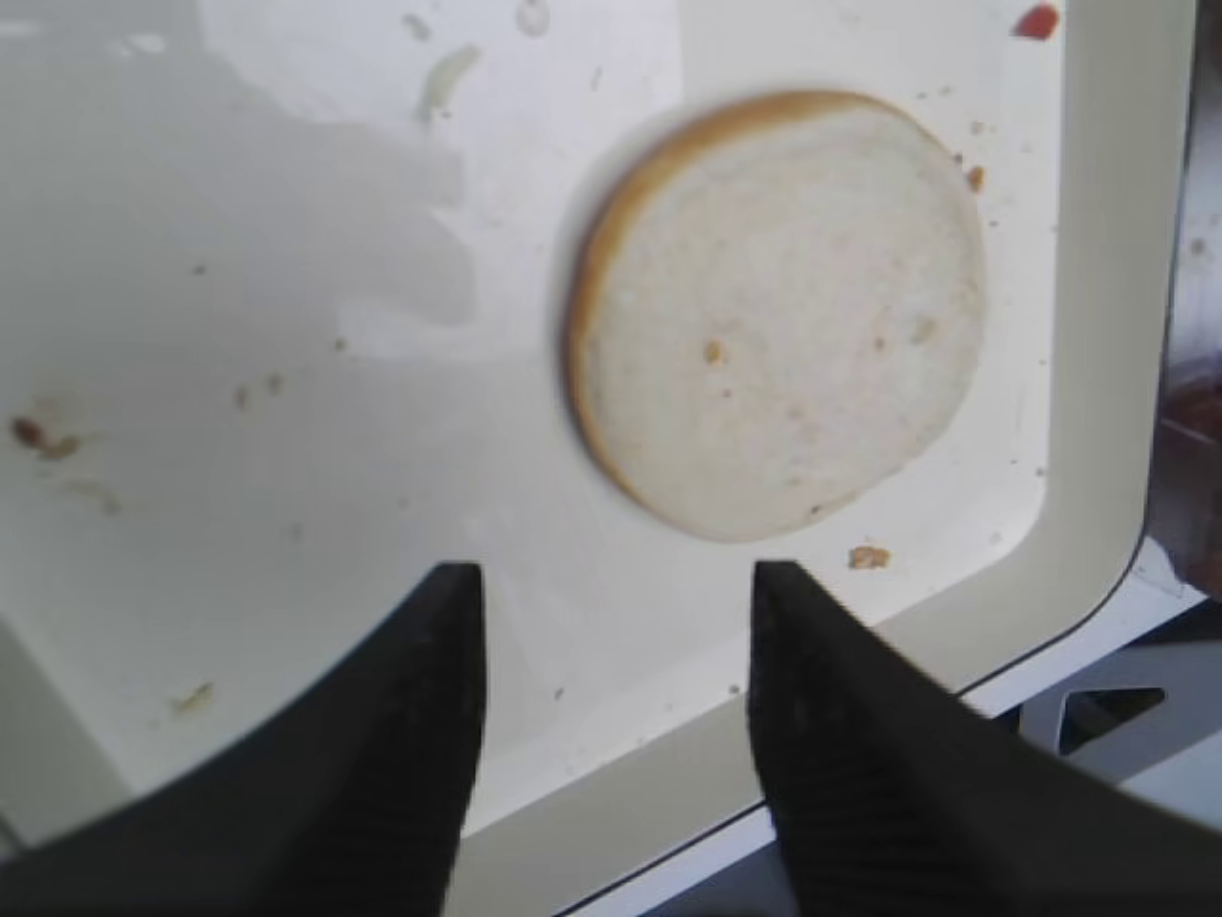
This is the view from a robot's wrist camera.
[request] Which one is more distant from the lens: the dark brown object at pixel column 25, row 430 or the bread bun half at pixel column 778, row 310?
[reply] The bread bun half
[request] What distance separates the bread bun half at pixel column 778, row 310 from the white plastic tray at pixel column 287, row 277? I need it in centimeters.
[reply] About 9.1 cm
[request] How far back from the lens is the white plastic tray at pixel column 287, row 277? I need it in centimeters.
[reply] About 15.3 cm
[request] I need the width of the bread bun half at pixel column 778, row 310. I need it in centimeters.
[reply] About 9.2 cm
